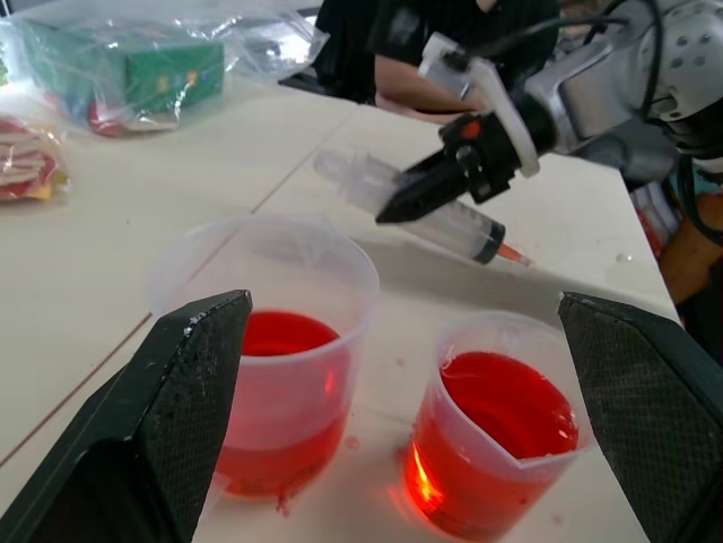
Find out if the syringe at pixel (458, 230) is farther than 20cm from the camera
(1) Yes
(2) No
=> 1
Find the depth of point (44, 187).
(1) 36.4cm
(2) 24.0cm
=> 1
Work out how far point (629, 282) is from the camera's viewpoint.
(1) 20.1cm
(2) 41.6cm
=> 2
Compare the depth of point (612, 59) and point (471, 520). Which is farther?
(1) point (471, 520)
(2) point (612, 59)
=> 2
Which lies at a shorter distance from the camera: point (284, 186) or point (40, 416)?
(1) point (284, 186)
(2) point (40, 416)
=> 2
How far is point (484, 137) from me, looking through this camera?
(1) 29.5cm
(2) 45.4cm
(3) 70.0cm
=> 1
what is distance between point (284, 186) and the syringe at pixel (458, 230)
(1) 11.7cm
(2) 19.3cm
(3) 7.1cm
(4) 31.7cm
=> 2
